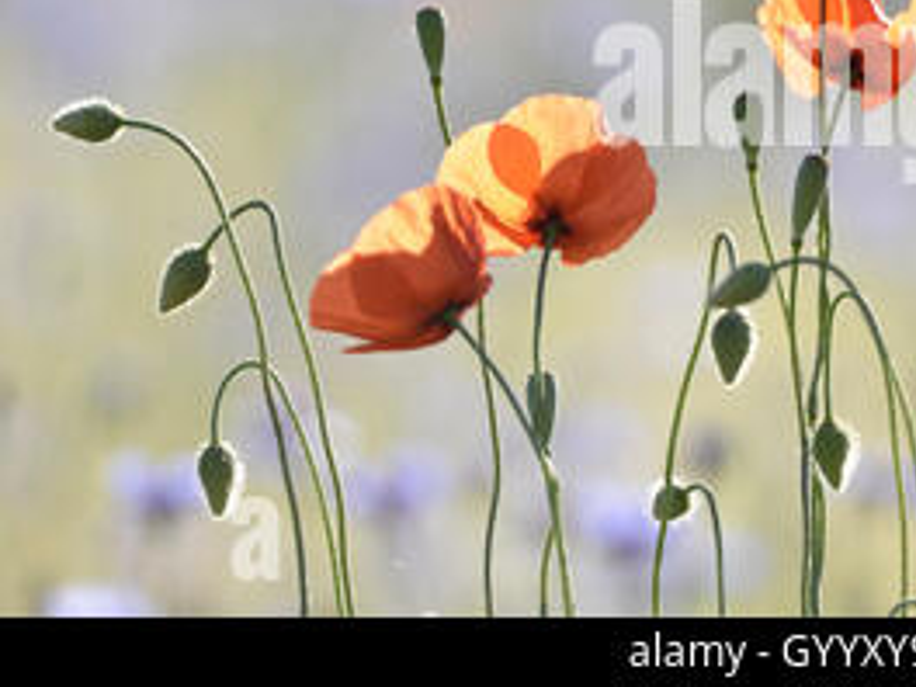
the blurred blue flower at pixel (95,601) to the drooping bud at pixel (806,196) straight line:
493 mm
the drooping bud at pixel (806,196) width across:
6 mm
